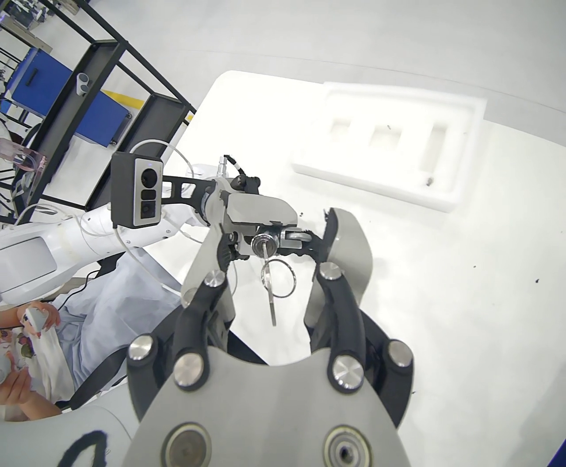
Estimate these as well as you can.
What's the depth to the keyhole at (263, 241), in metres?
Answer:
0.153 m.
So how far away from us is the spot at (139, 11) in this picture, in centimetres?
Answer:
260.3 cm.
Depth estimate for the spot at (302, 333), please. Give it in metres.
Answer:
0.398 m.
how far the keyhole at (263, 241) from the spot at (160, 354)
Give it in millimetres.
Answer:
95 mm.
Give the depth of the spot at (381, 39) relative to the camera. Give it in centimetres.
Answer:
113.1 cm.
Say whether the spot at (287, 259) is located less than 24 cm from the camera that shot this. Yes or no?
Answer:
No.
